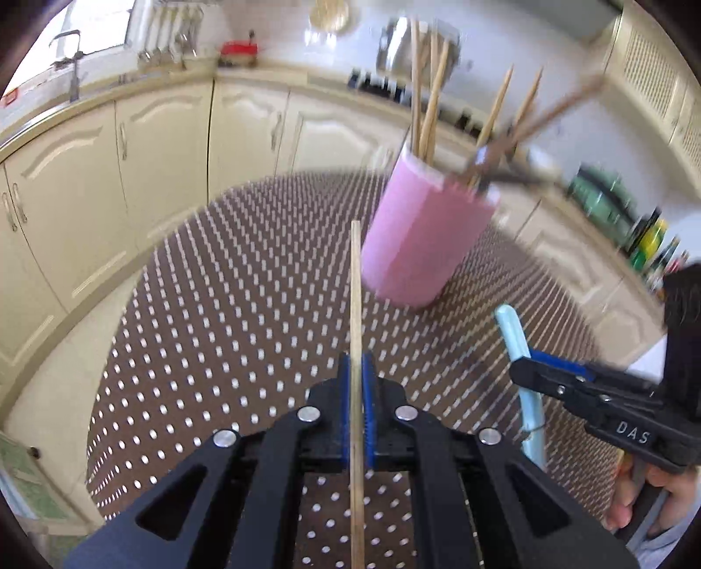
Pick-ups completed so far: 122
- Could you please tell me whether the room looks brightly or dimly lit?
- The room looks brightly lit.
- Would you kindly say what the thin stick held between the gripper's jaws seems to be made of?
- Light-coloured wood
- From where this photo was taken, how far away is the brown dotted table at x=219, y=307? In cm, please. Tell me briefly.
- It's roughly 16.5 centimeters from the lens.
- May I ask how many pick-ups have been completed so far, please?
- 122 pick-ups
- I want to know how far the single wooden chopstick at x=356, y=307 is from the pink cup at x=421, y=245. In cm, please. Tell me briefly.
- Straight line: 6.3 centimeters.
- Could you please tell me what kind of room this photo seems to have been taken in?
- It seems to have been taken in a kitchen.
